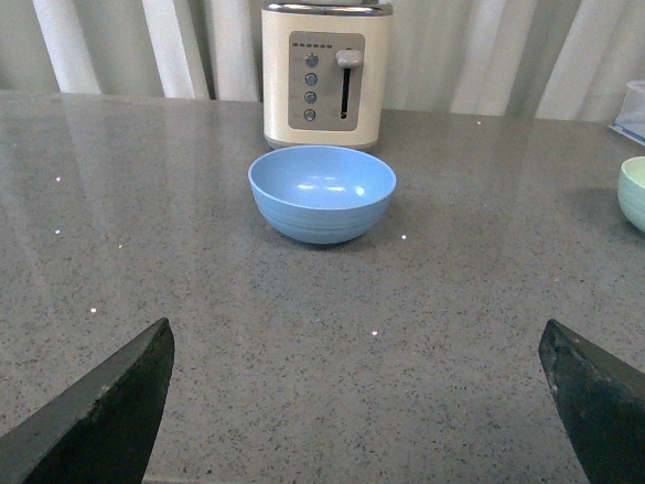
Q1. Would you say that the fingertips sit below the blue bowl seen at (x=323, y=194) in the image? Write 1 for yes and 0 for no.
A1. 1

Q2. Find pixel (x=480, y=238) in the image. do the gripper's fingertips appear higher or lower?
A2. lower

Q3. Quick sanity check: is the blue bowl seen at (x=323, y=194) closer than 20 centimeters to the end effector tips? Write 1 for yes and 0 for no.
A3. 0

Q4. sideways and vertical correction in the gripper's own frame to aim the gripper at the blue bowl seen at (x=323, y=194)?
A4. right 0.5 centimeters, down 12.2 centimeters

